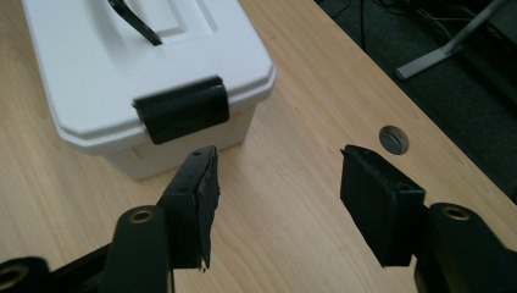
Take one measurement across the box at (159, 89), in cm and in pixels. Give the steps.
Actual size: about 17.2 cm
Opposite edges: (45, 89), (271, 89)
Size in the image = 271 - 45 = 226 px
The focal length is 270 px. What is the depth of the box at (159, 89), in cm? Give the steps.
Distance from the camera = focal length * actual size / size in the image = 270 * 17.2 / 226 = 20.5 cm
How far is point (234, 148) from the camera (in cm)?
35.1
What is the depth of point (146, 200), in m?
0.311
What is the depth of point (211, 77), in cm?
20.9
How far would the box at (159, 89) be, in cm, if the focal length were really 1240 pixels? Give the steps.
Distance from the camera = focal length * actual size / size in the image = 1240 * 17.2 / 226 = 94.4 cm
